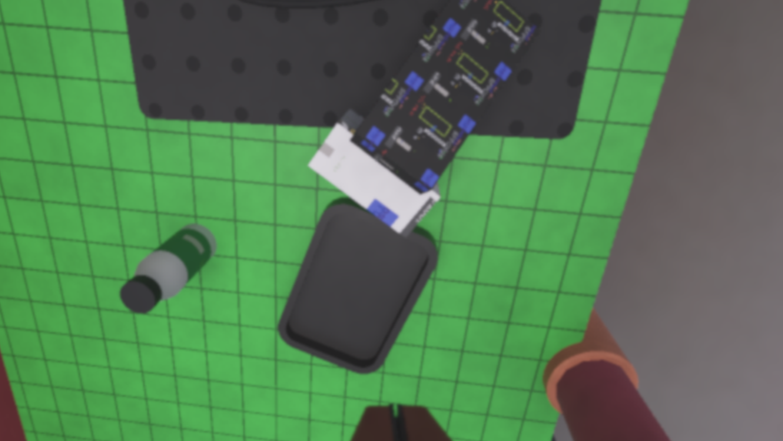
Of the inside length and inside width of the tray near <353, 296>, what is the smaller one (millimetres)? 102
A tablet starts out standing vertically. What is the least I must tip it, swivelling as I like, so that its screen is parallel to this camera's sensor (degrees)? 71
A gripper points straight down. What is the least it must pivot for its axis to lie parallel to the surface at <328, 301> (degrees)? 90
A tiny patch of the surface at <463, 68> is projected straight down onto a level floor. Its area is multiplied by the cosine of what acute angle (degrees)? 29
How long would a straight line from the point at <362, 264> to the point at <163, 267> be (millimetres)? 186
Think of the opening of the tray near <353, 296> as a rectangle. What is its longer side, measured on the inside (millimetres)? 156
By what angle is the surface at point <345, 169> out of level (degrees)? 0
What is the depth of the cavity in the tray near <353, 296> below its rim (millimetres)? 15
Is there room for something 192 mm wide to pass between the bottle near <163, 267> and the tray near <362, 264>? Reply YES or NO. NO
